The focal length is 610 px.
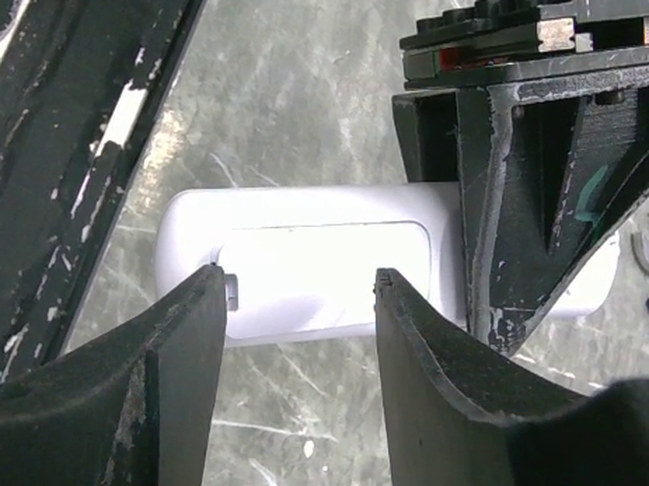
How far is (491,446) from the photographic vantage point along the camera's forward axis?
0.045m

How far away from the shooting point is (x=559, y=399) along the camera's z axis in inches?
2.78

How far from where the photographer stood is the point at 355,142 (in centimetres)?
33.5

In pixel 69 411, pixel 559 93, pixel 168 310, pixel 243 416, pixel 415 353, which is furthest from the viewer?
pixel 243 416

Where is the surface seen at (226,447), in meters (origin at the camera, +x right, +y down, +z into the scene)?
(-0.049, 0.101, 0.306)

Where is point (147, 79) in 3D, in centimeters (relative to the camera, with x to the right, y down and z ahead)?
(-8.4, -7.8, 28.3)

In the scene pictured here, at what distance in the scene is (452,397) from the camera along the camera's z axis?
0.239 feet

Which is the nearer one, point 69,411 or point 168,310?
point 69,411

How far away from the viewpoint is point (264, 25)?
1.016 ft

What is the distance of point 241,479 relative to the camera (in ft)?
1.018

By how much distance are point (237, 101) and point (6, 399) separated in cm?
24.9

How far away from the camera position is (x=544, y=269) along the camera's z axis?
6.77 inches

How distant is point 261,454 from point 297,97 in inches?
7.29

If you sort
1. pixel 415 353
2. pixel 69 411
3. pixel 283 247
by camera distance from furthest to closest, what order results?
pixel 283 247 > pixel 415 353 > pixel 69 411

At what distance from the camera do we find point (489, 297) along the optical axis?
17.0cm

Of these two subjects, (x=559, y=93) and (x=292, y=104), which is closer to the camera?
(x=559, y=93)

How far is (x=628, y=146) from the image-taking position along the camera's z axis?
0.546 ft

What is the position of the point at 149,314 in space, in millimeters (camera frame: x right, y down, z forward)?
(-32, 13, 111)

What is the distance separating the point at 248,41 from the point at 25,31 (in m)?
0.104

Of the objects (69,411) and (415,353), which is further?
(415,353)

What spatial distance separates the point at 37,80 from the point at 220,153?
89mm

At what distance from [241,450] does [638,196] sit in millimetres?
224

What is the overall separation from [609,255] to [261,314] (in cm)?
11.1
